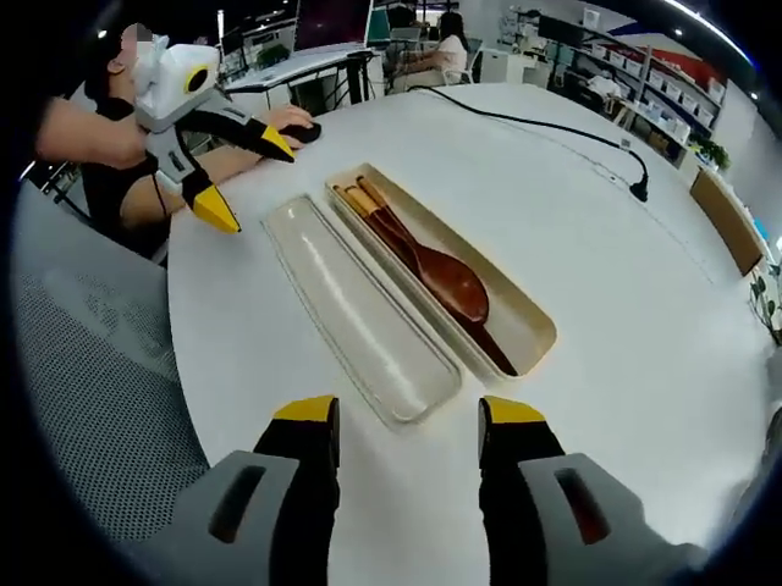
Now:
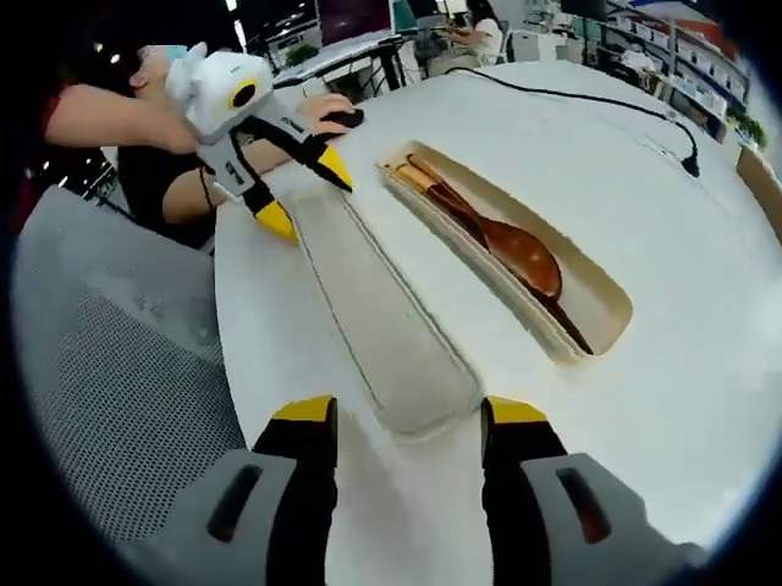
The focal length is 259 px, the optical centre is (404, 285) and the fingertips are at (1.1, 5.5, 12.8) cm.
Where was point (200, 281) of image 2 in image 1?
[154, 291]
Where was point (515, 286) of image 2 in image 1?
[440, 312]
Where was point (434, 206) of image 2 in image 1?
[373, 232]
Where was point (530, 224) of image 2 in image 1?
[464, 253]
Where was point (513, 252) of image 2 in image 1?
[444, 279]
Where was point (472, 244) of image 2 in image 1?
[403, 270]
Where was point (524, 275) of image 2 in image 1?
[452, 301]
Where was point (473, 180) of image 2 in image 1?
[416, 208]
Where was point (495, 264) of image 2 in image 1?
[425, 291]
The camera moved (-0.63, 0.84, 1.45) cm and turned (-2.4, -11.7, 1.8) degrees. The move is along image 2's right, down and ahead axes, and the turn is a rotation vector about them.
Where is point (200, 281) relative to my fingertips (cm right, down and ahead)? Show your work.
Match in image 1: (154, 291)
Lens distortion: too large to triangulate
Depth by eye ≈ 21.6 cm
Right of the camera ≈ -22.0 cm
Down from the camera ≈ -0.4 cm
From the fingertips = (right, down, depth) - fingertips = (-22.0, -0.4, 21.6) - (1.1, 5.5, 12.8) = (-23.1, -5.9, 8.8) cm
Would the fingertips close on that exact spot? no
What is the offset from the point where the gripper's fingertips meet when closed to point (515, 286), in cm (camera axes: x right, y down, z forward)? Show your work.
Match in image 1: (440, 312)
Lens distortion: too large to triangulate
Depth by eye ≈ 13.6 cm
Right of the camera ≈ 6.2 cm
Down from the camera ≈ 0.1 cm
From the fingertips = (right, down, depth) - fingertips = (6.2, 0.1, 13.6) - (1.1, 5.5, 12.8) = (5.1, -5.4, 0.8) cm
Would the fingertips close on that exact spot? no
